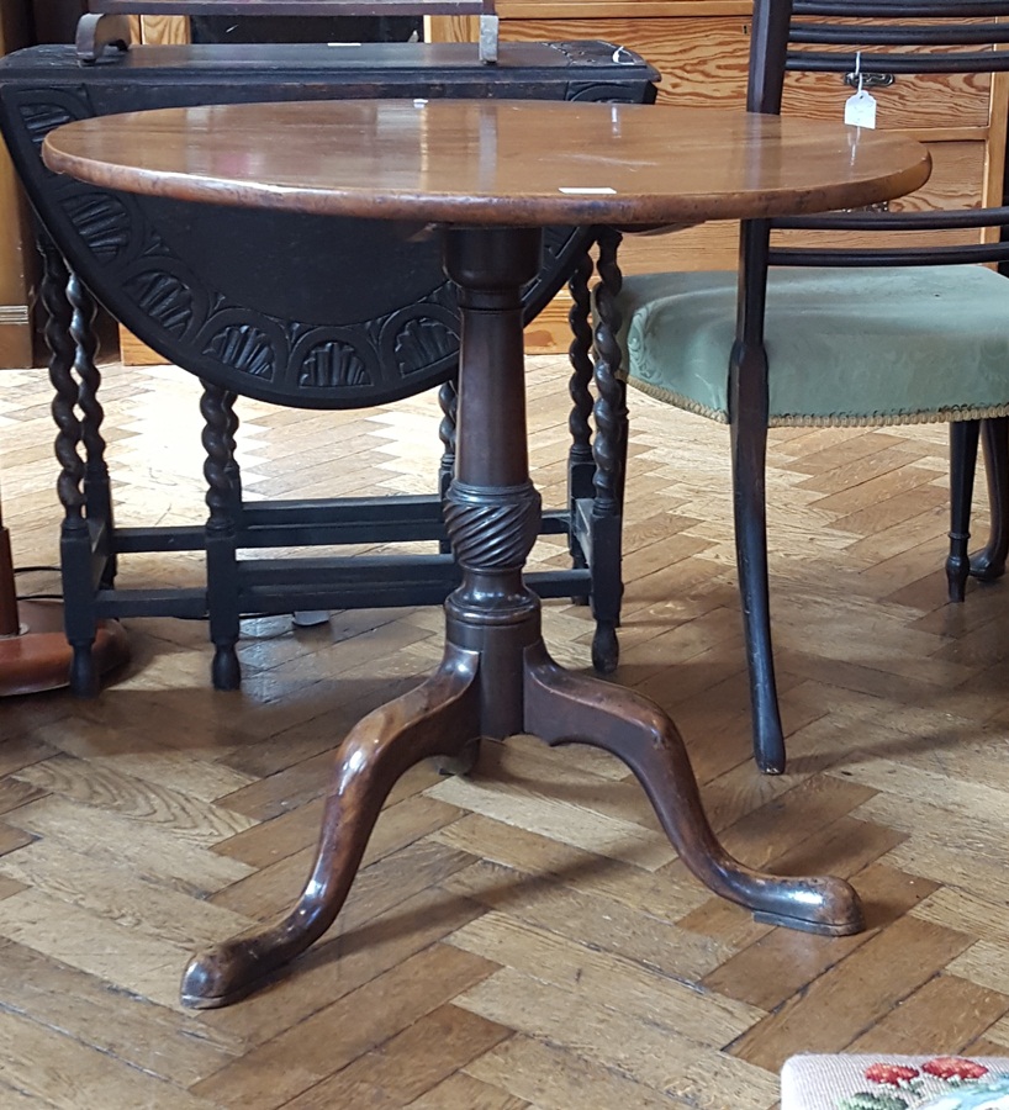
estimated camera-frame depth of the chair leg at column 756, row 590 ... 2.63 meters
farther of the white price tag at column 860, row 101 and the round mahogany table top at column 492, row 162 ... the white price tag
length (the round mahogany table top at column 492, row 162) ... 0.76 meters
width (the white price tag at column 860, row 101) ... 0.03 meters
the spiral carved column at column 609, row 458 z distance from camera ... 2.87 meters
